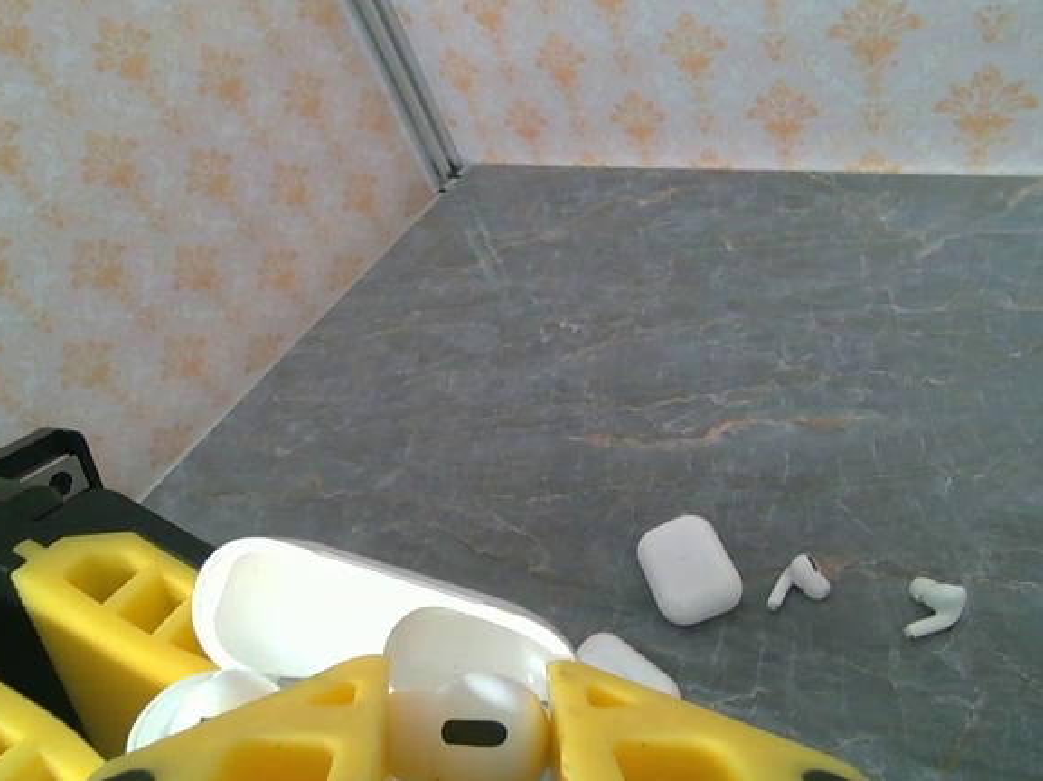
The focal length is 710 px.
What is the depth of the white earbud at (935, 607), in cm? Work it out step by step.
Physical span ≈ 2.2 cm
Edges: (933, 631), (939, 582)
Apparent span = √((939 - 933)² + (631 - 582)²) = 49 px
Distance = focal length × physical span / apparent span = 710 × 2.2 / 49 = 31.9 cm
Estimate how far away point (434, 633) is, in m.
0.094
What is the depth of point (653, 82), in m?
0.645
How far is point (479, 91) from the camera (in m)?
0.787
